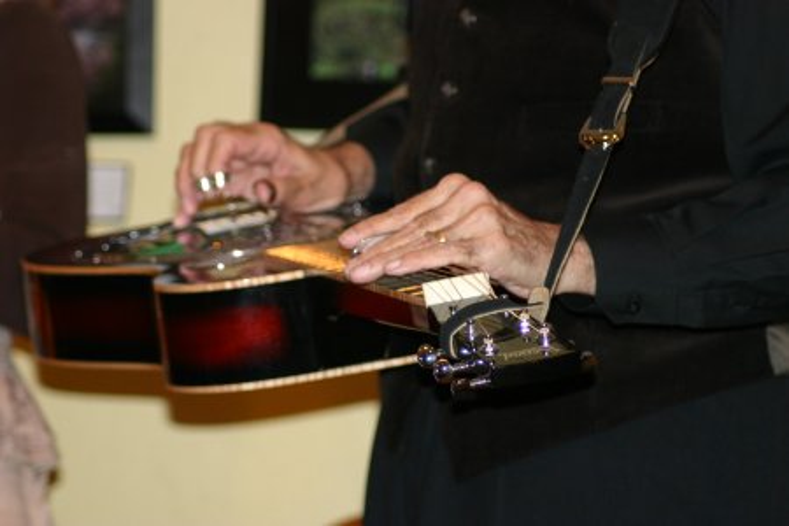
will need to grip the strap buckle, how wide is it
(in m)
I'd put it at 0.04 meters.
